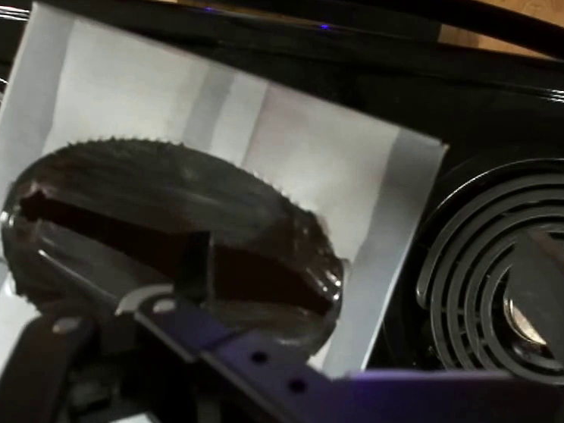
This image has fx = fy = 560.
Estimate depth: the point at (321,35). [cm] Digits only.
39.8
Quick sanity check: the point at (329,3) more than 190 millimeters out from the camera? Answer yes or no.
Yes
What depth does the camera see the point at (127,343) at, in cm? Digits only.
11.2
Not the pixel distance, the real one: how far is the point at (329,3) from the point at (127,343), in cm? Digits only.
37.2
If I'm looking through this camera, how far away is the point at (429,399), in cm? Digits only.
9.4
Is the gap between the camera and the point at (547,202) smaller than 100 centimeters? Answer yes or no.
Yes
